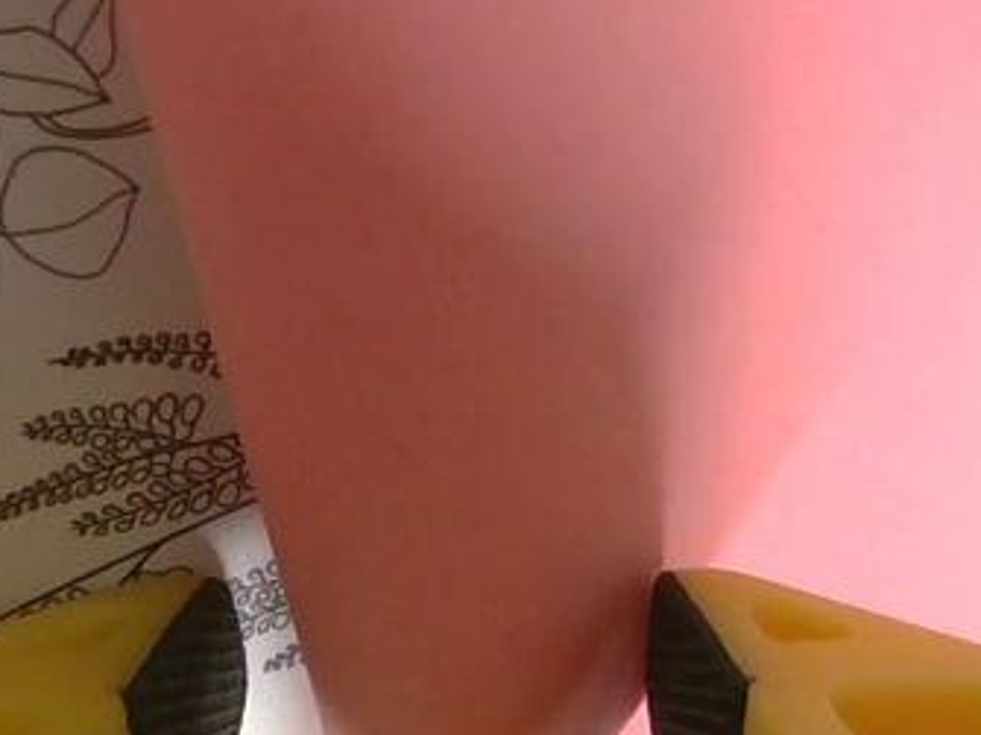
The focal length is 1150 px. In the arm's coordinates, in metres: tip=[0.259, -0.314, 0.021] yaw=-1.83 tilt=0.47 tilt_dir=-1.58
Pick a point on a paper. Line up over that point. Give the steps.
Paper: pixel (581, 24)
Where the gripper would land: (436, 621)
Gap right in the image ≈ 0.012 m
Gap up in the image ≈ 0.049 m
Image right, in the arm's axes = (cos(yaw), sin(yaw)) = (cos(-1.83), sin(-1.83)) = (-0.256, -0.967)
Image up, in the arm's axes = (-sin(yaw), cos(yaw)) = (0.967, -0.256)
Move = gap right × image right + gap up × image up = 0.012 × (-0.256, -0.967) + 0.049 × (0.967, -0.256) = (0.044, -0.024) m
Target = tip + move = (0.259, -0.314) + (0.044, -0.024) = (0.303, -0.338) m
Length of the move = √(0.044² + (-0.024)²) = 0.050 m
Lined up before moving (within 0.02 m)? 0.050 ≥ 0.02, so no
